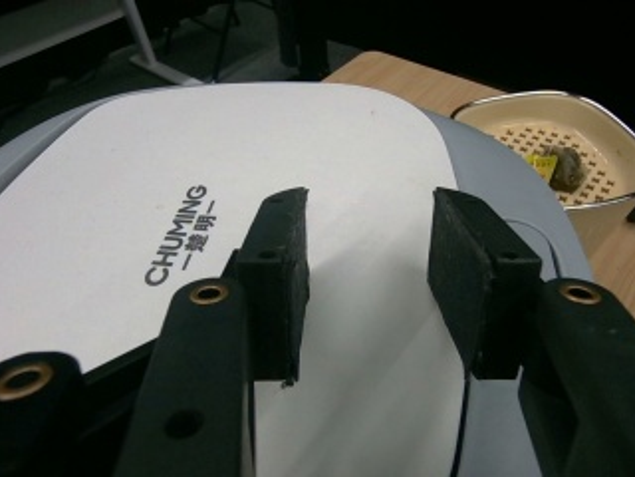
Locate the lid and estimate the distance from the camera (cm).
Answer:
[120, 229], 12.1 cm

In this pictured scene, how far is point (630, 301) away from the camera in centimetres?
37.7

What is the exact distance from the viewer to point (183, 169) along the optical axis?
139mm

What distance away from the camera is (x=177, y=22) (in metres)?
2.169

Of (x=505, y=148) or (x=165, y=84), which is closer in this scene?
(x=505, y=148)

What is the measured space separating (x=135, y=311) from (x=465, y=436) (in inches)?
3.06

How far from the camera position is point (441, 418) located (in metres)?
0.094

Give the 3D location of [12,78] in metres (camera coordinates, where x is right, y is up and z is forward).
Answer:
(-1.256, 0.661, 1.841)

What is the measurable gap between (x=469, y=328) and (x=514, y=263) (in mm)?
17

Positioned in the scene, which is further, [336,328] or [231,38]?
[231,38]

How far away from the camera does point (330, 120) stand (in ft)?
0.518

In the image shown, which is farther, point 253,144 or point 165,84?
point 165,84

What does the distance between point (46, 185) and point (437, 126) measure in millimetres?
133

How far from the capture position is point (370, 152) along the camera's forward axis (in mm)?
139

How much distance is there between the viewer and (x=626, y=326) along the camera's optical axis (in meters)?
0.062

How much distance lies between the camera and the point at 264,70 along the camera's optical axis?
187.0 cm

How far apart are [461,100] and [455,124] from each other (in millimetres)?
492

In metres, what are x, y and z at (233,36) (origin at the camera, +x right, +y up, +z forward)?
(-0.403, 0.971, 2.095)
